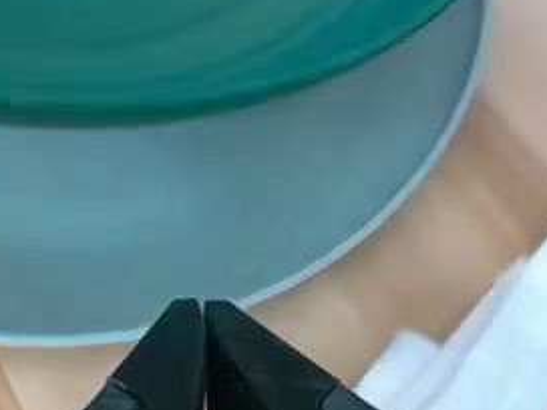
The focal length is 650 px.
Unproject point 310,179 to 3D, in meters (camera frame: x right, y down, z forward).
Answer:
(0.010, -0.007, 0.197)

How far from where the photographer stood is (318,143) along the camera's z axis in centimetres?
20.3

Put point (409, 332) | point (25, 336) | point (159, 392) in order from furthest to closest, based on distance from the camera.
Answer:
point (409, 332)
point (25, 336)
point (159, 392)

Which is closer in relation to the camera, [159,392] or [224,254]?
[159,392]

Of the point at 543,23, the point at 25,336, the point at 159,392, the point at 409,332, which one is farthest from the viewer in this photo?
the point at 543,23

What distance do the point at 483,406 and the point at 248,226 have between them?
7.4cm

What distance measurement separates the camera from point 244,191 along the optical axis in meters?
0.19

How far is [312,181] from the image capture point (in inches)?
7.74

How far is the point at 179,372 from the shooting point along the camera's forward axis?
0.08 metres

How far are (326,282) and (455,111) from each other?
0.211 ft

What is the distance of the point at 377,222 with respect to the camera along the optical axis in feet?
0.61

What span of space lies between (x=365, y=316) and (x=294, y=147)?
53 mm

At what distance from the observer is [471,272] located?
0.20 m

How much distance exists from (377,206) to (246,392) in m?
0.12

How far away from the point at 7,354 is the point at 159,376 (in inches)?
4.18

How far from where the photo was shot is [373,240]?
7.72 inches

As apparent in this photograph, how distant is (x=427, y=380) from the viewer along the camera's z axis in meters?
0.17

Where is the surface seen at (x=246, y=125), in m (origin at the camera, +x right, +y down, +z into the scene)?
(-0.009, -0.024, 0.200)

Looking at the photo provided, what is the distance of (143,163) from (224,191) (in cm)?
2.5

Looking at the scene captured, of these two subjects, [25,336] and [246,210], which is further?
[246,210]

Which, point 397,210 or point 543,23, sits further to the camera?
point 543,23

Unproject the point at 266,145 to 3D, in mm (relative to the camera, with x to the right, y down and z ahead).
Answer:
(-3, -18, 199)

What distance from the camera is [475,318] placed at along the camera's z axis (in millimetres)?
187
